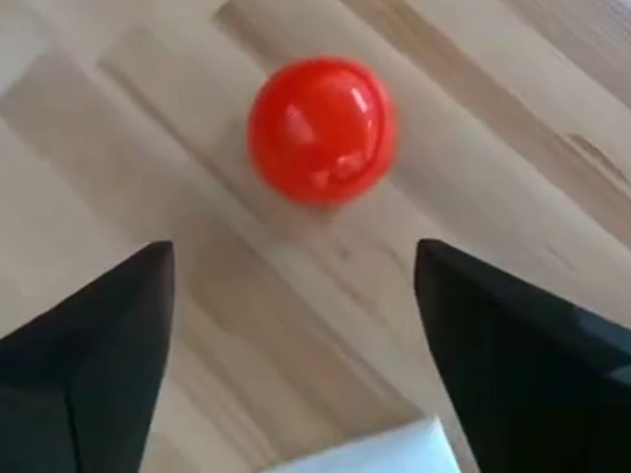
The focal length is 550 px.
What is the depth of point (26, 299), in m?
0.231
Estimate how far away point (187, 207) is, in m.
0.234
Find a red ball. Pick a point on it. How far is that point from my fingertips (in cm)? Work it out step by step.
Where the fingertips would meet: at (300, 263), depth ≈ 10.9 cm
Red ball: at (323, 131), depth ≈ 18.9 cm
Ahead = object depth - fingertip depth = 18.9 - 10.9 = 8.0 cm
Right of the fingertips ≈ 1.6 cm
Down from the fingertips ≈ -3.2 cm
Distance = √(ahead² + right² + down²) = √(8.0² + 1.6² + (-3.2)²) = 8.8 cm
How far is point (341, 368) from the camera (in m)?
0.218
